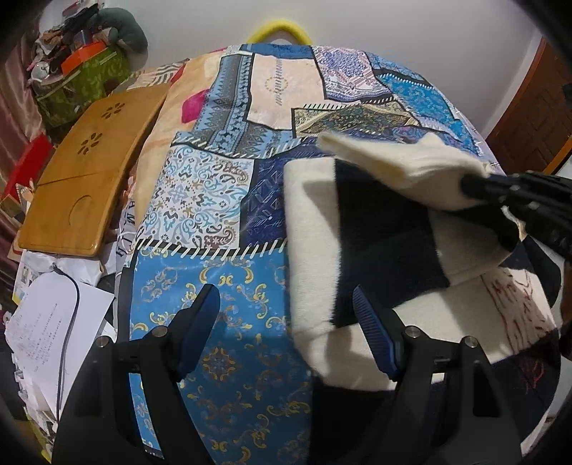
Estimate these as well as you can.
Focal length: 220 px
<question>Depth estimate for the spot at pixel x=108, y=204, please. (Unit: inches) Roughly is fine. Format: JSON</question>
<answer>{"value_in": 11}</answer>
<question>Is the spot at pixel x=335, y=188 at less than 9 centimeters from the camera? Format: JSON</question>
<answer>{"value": false}</answer>
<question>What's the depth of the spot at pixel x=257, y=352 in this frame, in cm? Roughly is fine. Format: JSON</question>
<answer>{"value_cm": 15}</answer>
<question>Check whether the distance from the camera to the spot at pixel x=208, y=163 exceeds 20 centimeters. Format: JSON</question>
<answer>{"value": true}</answer>
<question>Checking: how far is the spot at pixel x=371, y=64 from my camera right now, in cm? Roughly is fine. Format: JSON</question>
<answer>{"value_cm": 48}</answer>
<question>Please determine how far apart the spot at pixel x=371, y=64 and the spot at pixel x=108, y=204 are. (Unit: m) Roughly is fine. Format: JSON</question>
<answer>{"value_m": 0.74}</answer>
